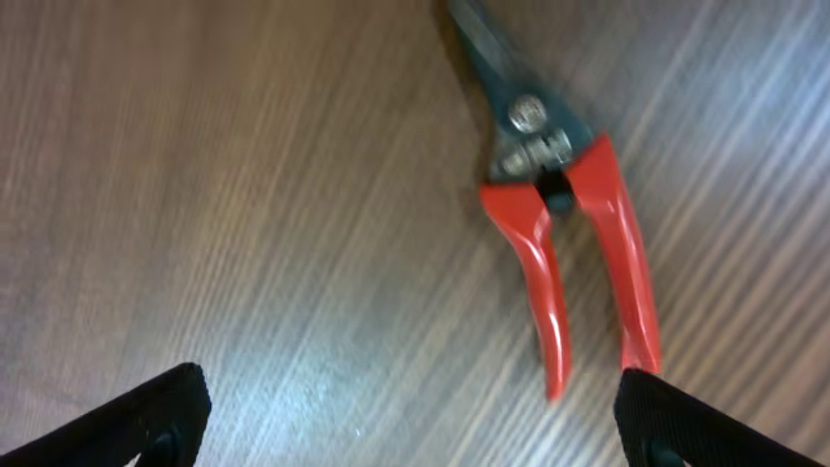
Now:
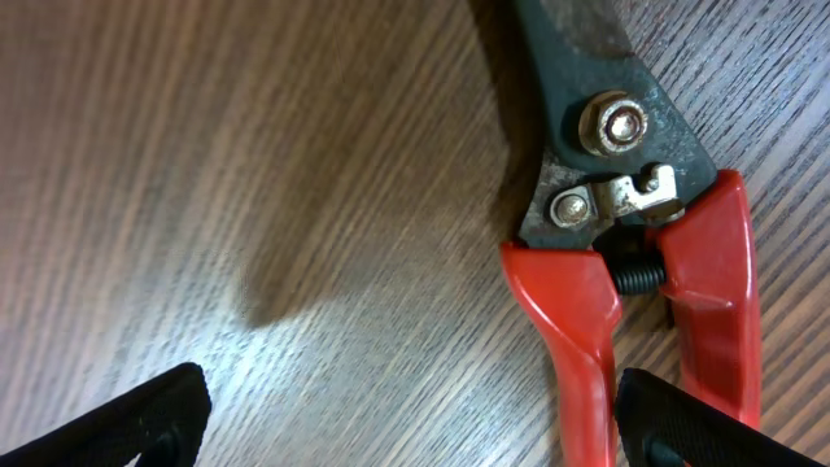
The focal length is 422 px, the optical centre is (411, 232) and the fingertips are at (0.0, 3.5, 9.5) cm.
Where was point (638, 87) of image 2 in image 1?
[538, 92]
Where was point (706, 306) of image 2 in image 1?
[600, 212]
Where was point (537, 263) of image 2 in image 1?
[498, 194]
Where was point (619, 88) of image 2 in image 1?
[528, 93]
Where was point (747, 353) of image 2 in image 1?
[628, 240]
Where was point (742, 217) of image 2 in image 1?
[613, 157]
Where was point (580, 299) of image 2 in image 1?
[523, 211]
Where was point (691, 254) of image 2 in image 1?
[586, 181]
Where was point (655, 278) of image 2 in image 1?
[568, 198]
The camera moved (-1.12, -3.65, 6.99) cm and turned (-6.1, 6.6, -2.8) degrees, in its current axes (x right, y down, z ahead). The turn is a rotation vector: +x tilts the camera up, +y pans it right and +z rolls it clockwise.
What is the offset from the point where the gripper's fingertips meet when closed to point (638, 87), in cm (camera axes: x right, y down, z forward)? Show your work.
Match in image 1: (538, 92)
Lens distortion: small
Corrected for the turn = (538, 92) rotated by (6.1, -6.6, 2.8) degrees = (498, 50)
Parallax in x = 498 - 638 = -140 px
Pixels from centre = 498 - 411 = 87 px
Depth = (focal length × move right - pixels from centre × move ahead) / parallax = (422 × (-1.12) - 87 × 6.99) / (-140) = (-472.64 - 608.13) / (-140) = -1080.77 / (-140) = 7.7 cm
Right of the camera = (x - centre x) × depth / focal length = (638 - 411) × 7.7 / 422 = 4.1 cm
Down from the camera = (y - centre y) × depth / focal length = (87 - 232) × 7.7 / 422 = -2.6 cm
Offset = (right, down, depth) - fingertips = (4.1, -2.6, 7.7) - (0.0, 3.5, 9.5) = (4.1, -6.1, -1.8) cm
Would the fingertips close on that exact spot? no
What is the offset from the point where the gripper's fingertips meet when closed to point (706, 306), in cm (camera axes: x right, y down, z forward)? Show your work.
Match in image 1: (600, 212)
Lens distortion: small
Corrected for the turn = (600, 212) rotated by (6.1, -6.6, 2.8) degrees = (547, 176)
Parallax in x = 547 - 706 = -159 px
Pixels from centre = 547 - 411 = 136 px
Depth = (focal length × move right - pixels from centre × move ahead) / parallax = (422 × (-1.12) - 136 × 6.99) / (-159) = (-472.64 - 950.64) / (-159) = -1423.28 / (-159) = 9.0 cm
Right of the camera = (x - centre x) × depth / focal length = (706 - 411) × 9.0 / 422 = 6.3 cm
Down from the camera = (y - centre y) × depth / focal length = (306 - 232) × 9.0 / 422 = 1.6 cm
Offset = (right, down, depth) - fingertips = (6.3, 1.6, 9.0) - (0.0, 3.5, 9.5) = (6.3, -1.9, -0.5) cm
Would the fingertips close on that exact spot? no
